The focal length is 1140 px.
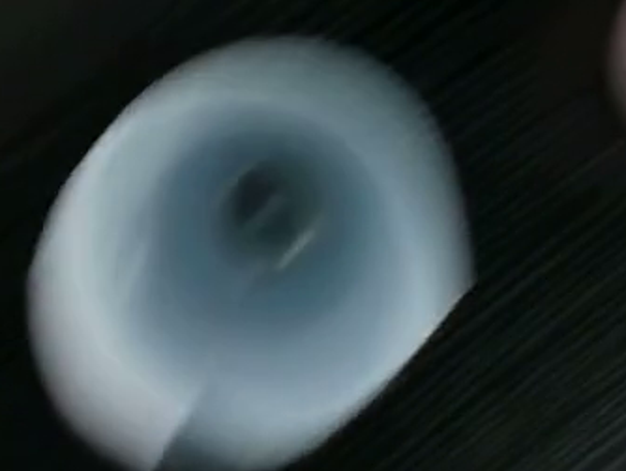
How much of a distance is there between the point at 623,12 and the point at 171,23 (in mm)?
118

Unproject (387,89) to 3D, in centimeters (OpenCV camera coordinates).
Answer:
(1.9, -3.8, 29.7)

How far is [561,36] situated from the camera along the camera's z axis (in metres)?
0.297

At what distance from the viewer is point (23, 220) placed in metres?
0.297

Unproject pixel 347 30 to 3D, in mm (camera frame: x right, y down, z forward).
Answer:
(9, -53, 297)

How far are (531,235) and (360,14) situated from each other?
0.073 metres

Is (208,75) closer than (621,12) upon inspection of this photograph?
Yes

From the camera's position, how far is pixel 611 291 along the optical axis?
29.8 centimetres

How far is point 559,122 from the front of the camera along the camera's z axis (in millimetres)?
298

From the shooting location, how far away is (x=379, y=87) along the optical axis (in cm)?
29.7

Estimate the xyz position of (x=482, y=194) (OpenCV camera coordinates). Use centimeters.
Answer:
(4.4, -1.1, 29.8)

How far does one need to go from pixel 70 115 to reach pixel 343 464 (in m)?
0.115

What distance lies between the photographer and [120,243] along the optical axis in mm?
183

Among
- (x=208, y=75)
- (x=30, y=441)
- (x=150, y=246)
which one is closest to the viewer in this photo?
(x=208, y=75)

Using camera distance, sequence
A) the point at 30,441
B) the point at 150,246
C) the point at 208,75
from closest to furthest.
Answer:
the point at 208,75, the point at 150,246, the point at 30,441

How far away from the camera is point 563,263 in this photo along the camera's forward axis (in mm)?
298

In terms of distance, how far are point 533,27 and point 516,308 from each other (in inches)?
2.91

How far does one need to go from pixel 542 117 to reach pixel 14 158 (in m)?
0.138

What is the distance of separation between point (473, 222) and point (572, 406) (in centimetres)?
5.5

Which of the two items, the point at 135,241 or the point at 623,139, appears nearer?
the point at 135,241

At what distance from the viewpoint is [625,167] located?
0.298 meters

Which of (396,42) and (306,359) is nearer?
(306,359)

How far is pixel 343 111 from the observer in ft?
0.577
